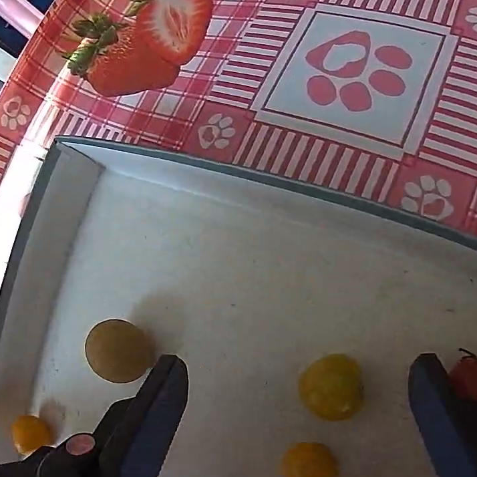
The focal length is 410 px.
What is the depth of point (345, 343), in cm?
14.0
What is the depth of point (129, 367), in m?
0.147
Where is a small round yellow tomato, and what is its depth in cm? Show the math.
Location: (330, 387)
Edge pixels: (298, 387), (363, 387)
Apparent size = 363 − 298 = 65 px
Real size ≈ 2.1 cm
Distance from the camera = focal length × real size / apparent size = 410 × 2.1 / 65 = 13.2 cm
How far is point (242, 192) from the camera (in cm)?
14.8
